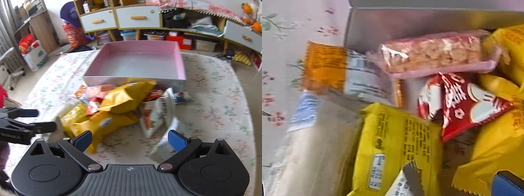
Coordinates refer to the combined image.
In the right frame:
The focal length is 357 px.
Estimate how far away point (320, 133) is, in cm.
20.3
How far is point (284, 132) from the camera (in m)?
0.226
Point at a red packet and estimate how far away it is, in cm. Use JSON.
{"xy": [456, 107], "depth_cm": 22.1}
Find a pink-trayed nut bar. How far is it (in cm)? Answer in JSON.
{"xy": [437, 52], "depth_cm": 23.5}
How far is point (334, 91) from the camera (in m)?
0.240
